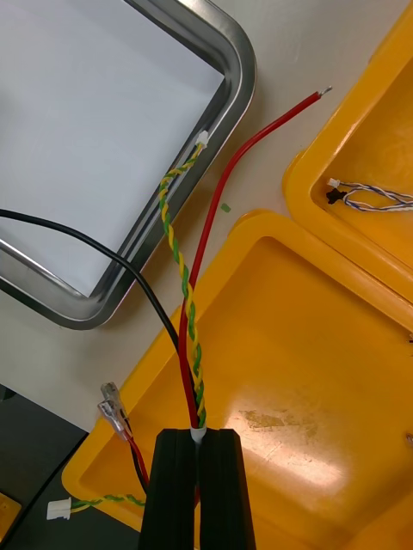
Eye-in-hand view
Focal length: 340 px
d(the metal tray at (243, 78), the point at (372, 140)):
0.11 metres
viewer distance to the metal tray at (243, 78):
0.22 metres
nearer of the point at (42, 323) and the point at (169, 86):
the point at (169, 86)
